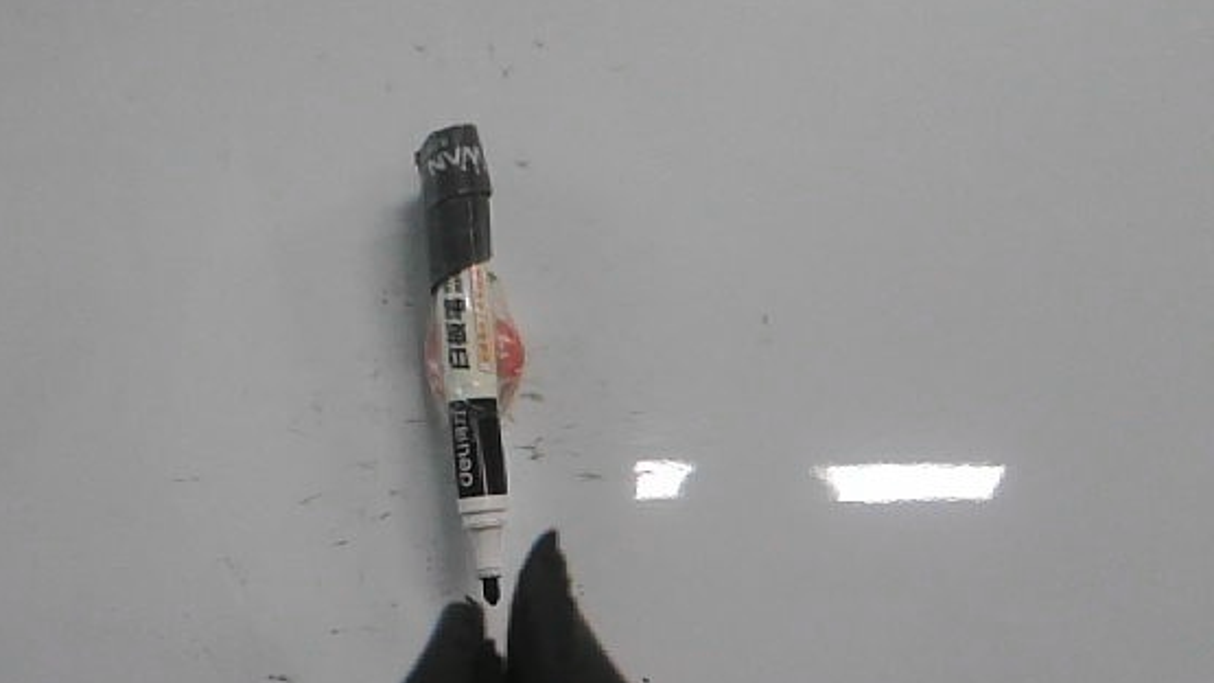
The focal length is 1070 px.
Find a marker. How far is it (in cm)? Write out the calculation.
Location: (453, 169)
Endpoints: (448, 128), (498, 594)
Apparent size = sqrt((498 - 448)**2 + (594 - 128)**2) = 469 px
Actual size ~ 13.6 cm
Distance from the camera = focal length * actual size / apparent size = 1070 * 13.6 / 469 = 31.0 cm
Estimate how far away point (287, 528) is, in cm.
34.2
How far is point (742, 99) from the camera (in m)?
0.348
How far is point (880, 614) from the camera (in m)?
0.325
